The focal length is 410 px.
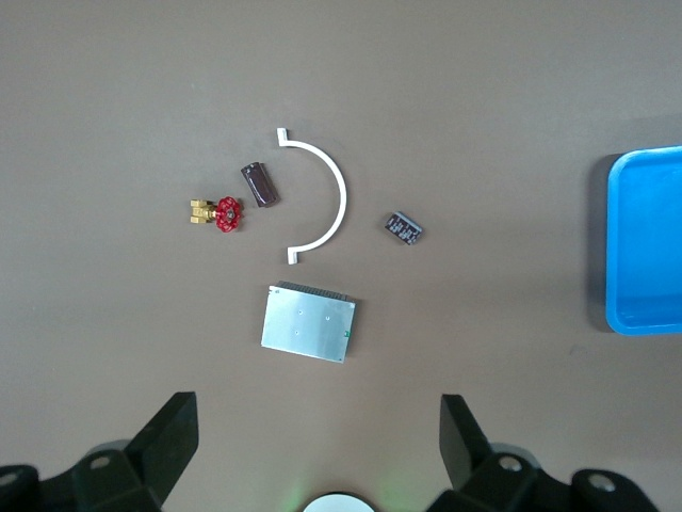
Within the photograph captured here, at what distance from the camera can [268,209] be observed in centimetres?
63.3

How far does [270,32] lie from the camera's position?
0.582 m

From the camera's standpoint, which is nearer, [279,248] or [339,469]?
[279,248]

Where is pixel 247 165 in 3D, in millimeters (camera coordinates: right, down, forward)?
(-141, -139, 603)

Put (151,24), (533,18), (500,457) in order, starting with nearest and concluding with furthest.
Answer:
(500,457) < (533,18) < (151,24)

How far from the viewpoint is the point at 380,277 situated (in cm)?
64.0

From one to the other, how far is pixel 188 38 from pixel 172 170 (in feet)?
0.623

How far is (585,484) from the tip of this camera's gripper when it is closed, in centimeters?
9.6

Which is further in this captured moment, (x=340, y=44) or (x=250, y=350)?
(x=250, y=350)

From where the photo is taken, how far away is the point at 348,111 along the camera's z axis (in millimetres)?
596

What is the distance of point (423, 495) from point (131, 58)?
842 millimetres

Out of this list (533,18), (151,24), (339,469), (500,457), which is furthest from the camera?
(339,469)

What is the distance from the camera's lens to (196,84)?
0.605 meters

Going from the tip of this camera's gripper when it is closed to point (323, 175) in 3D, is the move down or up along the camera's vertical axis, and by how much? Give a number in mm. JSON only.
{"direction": "up", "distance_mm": 189}

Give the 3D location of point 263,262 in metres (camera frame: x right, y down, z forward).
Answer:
(-0.127, 0.004, 0.651)

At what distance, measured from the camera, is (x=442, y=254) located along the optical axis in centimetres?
62.5

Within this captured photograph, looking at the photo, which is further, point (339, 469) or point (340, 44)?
point (339, 469)

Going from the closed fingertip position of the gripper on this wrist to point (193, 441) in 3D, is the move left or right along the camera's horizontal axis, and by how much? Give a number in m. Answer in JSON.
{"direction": "left", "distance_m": 0.044}

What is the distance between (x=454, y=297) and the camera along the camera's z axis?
2.089 feet

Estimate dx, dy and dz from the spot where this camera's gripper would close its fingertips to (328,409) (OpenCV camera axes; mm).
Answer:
(-16, 186, 525)

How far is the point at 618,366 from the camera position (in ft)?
2.090

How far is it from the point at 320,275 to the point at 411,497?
42.1 centimetres

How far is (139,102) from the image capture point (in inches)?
24.25

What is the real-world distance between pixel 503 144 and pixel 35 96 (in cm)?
70.4

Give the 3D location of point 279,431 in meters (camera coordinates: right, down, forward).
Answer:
(-0.111, 0.292, 0.705)

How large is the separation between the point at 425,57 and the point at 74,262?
2.086 feet

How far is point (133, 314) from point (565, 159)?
0.712 metres
